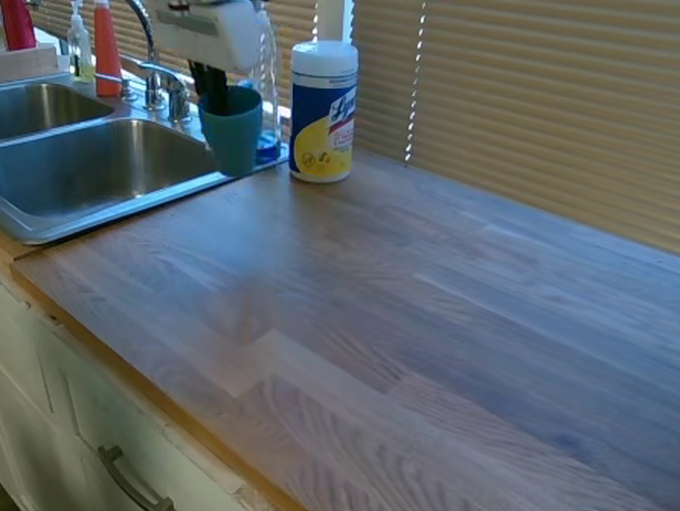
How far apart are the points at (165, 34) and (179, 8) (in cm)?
8.4
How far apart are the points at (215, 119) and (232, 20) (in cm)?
15.8
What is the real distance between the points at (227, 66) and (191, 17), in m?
0.079
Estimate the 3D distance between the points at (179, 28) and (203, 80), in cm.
6.6
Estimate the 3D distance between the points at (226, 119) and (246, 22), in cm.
15.9
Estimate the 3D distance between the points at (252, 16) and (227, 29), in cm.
3.4
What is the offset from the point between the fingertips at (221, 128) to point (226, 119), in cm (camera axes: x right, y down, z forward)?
0.7, -0.9, -1.4
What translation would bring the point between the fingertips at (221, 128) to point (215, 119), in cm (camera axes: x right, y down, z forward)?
-0.6, -0.6, -2.3
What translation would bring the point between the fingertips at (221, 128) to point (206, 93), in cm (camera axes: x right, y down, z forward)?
-1.6, -3.7, -3.4
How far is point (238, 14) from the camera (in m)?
0.639
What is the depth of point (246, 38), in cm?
65.1
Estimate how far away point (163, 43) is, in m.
0.774
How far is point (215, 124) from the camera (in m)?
0.780
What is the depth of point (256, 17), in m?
0.652
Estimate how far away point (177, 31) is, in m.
0.732
